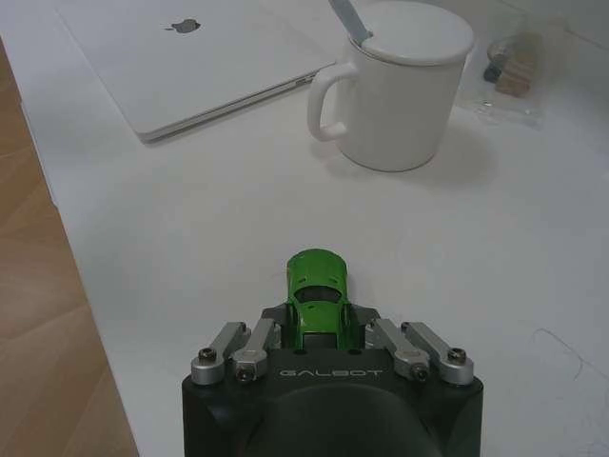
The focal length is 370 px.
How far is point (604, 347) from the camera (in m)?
0.219
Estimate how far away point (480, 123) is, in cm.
34.3
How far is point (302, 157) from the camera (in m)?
0.314
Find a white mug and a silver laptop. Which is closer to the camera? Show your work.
White mug: pixel (398, 80), depth ≈ 24.2 cm
Silver laptop: pixel (178, 64), depth ≈ 37.8 cm
Compare the depths: 24.2 < 37.8
Answer: white mug
